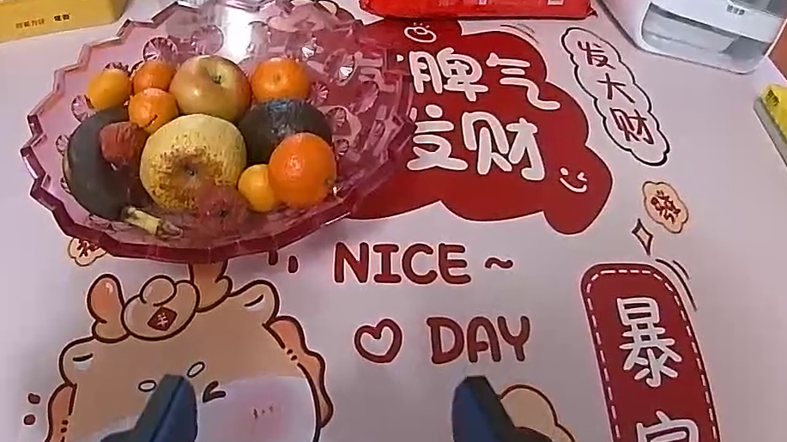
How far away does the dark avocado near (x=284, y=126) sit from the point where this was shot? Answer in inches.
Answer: 13.5
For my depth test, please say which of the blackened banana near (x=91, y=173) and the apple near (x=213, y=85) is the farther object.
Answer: apple
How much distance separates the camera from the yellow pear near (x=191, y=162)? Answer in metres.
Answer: 0.322
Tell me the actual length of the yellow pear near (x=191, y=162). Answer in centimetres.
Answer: 7.2
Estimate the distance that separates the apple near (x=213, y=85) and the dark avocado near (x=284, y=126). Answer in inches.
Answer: 2.9
